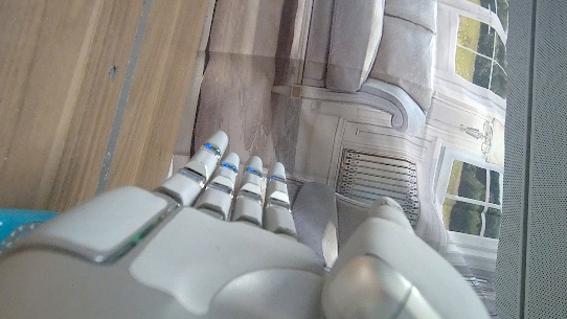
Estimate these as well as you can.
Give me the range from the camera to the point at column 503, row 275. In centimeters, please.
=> The depth is 110.6 cm.
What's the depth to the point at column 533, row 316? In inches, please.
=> Looks like 39.0 in.
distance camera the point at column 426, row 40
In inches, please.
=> Looks like 22.3 in.
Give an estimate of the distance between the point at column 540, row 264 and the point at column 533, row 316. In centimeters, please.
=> ~21.1 cm
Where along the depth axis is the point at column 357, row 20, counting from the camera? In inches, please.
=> Looks like 21.3 in.
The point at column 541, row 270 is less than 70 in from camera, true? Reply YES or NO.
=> YES
